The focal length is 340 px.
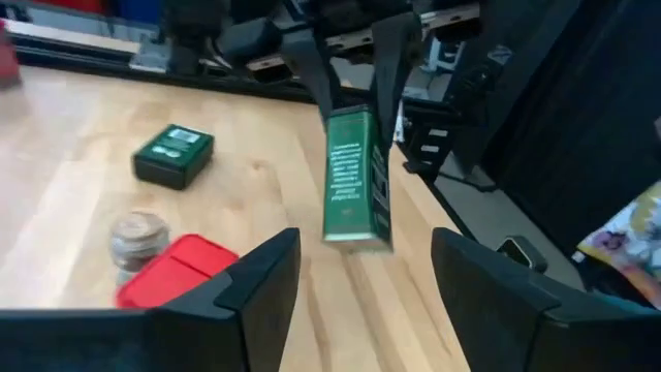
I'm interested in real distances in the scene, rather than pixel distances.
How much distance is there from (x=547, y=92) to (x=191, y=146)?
225.4 centimetres

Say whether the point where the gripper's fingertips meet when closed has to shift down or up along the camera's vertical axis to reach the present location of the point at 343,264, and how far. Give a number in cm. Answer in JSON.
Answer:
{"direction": "down", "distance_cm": 5.8}

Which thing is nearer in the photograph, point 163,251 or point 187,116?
point 163,251

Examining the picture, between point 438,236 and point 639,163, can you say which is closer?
point 438,236

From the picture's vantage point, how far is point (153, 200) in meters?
0.347

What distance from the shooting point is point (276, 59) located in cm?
25.0

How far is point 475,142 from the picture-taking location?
2.333 metres

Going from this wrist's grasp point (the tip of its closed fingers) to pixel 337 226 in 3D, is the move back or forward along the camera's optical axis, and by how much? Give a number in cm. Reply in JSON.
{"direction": "forward", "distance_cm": 7.0}

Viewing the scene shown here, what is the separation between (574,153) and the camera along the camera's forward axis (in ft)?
6.043

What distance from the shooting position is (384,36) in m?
0.211

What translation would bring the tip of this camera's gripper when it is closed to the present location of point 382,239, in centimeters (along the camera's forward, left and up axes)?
(7.0, -1.6, -0.8)

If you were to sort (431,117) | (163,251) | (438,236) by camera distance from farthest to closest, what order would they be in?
1. (431,117)
2. (163,251)
3. (438,236)

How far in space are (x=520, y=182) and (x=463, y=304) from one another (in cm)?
240.6

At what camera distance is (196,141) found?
396mm

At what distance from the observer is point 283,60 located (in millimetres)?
235

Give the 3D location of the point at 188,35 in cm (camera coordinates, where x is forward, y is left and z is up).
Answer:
(53.7, 23.4, 24.8)

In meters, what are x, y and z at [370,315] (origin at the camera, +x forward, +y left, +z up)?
(0.306, -0.034, -0.116)

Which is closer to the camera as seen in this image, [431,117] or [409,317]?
[409,317]

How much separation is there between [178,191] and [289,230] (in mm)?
306

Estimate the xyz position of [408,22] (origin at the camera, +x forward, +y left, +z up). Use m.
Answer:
(0.205, -0.046, 0.103)

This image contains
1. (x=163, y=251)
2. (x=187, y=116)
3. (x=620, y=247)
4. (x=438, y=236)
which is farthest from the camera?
(x=620, y=247)

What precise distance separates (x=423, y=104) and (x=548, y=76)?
5.705 feet

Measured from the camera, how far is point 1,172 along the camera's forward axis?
1.061ft

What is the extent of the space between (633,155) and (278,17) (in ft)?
6.529

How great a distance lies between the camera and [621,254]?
1.473 metres

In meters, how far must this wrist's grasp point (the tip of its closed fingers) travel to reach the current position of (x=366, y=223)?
0.065

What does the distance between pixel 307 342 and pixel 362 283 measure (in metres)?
0.086
